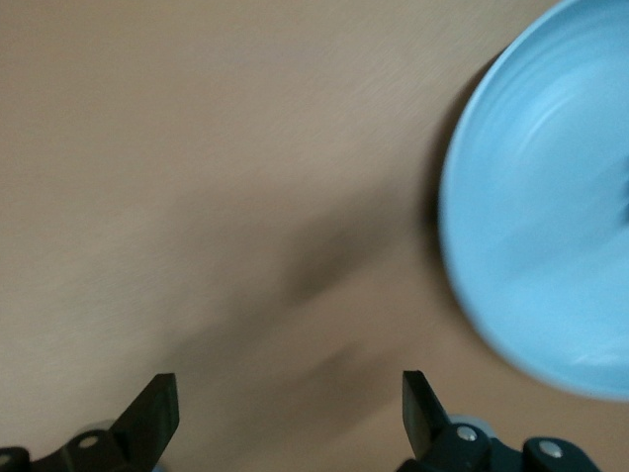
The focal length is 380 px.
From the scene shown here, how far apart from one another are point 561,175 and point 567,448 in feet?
0.47

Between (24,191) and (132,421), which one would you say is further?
(24,191)

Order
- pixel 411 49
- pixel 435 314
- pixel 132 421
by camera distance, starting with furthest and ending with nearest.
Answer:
pixel 435 314 > pixel 411 49 > pixel 132 421

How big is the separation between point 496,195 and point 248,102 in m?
0.14

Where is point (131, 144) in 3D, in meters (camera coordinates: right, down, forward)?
(-0.096, -0.048, 0.200)

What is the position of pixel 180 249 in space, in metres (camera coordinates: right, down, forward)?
(-0.073, 0.008, 0.209)

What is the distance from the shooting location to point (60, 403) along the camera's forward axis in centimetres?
22.7

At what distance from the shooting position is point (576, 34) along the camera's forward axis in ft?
0.58

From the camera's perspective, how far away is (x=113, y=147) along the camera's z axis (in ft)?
0.66

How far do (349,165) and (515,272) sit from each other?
10.4 centimetres

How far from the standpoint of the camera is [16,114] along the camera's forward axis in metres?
0.20

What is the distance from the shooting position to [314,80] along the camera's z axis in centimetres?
19.3

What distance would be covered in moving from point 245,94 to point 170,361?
155mm

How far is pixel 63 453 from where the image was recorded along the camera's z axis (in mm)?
99

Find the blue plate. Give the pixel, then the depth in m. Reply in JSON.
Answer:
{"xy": [531, 246], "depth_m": 0.198}

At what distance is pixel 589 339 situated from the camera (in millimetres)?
200

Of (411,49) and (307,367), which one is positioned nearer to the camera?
(411,49)

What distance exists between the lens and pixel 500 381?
0.22 meters
